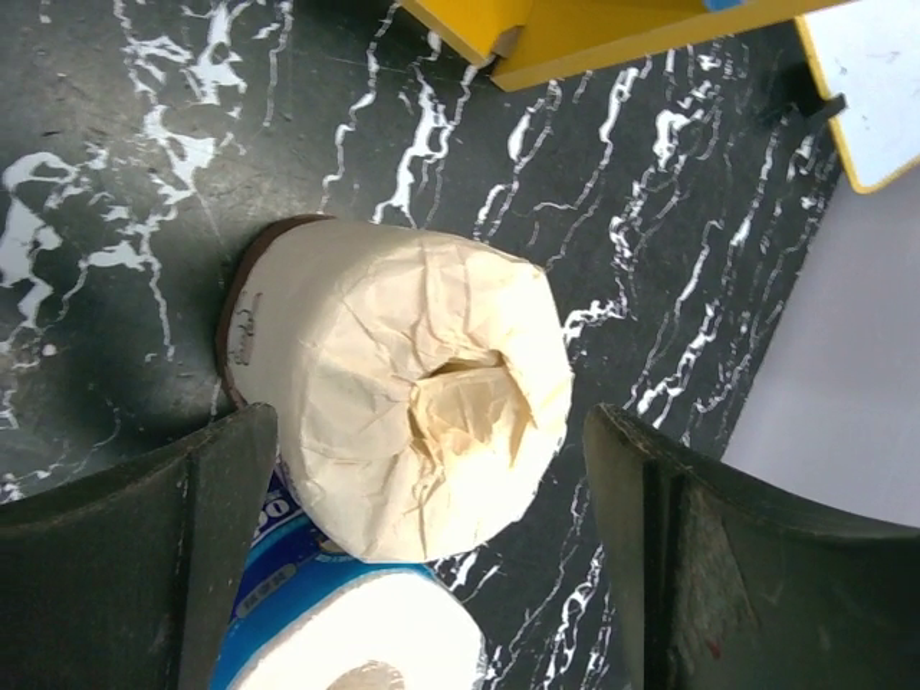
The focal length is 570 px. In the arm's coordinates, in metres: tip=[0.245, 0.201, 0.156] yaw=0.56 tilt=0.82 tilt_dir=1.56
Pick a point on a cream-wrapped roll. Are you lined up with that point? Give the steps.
Cream-wrapped roll: at (404, 351)
Spot straight below the gripper: (386, 388)
Gap right in the picture ≈ 0.006 m
Gap up in the picture ≈ 0.011 m
Picture right, in the arm's axes = (cos(yaw), sin(yaw)) = (cos(0.56), sin(0.56)) = (0.847, 0.531)
Picture up, in the arm's axes = (-sin(yaw), cos(yaw)) = (-0.531, 0.847)
Move = gap right × picture right + gap up × picture up = 0.006 × (0.847, 0.531) + 0.011 × (-0.531, 0.847) = (-0.001, 0.013) m
Goal = tip + move = (0.245, 0.201) + (-0.001, 0.013) = (0.244, 0.214) m
Length of the move = √((-0.001)² + 0.013²) = 0.013 m
Lined up (within 0.02 m)? 0.013 < 0.02, so yes
